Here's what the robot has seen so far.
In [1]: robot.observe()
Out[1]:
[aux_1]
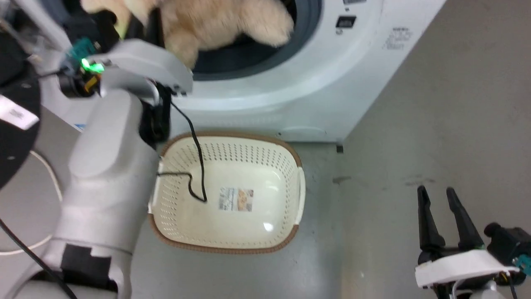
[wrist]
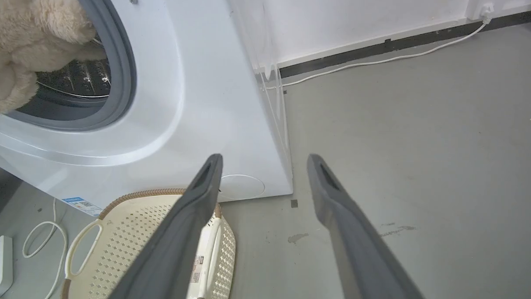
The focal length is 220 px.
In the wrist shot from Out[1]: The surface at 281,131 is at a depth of 45.7 centimeters.
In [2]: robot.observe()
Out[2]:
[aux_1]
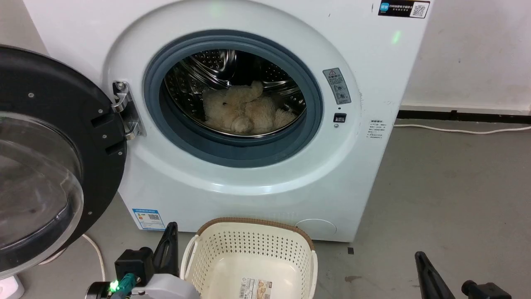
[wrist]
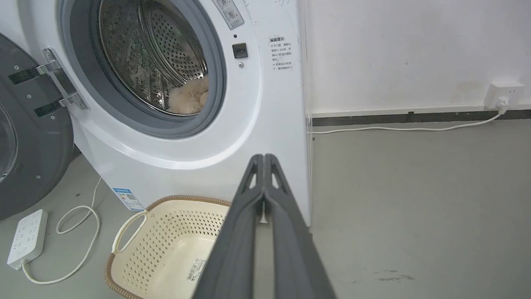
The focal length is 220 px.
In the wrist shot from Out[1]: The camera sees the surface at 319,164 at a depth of 10.2 centimeters.
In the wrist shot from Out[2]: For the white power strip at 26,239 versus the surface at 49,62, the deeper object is the white power strip at 26,239.
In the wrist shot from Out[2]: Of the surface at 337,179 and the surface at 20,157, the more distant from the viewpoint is the surface at 337,179.
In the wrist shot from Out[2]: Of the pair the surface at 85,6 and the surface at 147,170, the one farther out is the surface at 147,170.
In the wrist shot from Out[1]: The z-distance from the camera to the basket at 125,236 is 48.6 centimeters.
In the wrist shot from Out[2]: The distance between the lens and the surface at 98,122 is 50.4 centimeters.
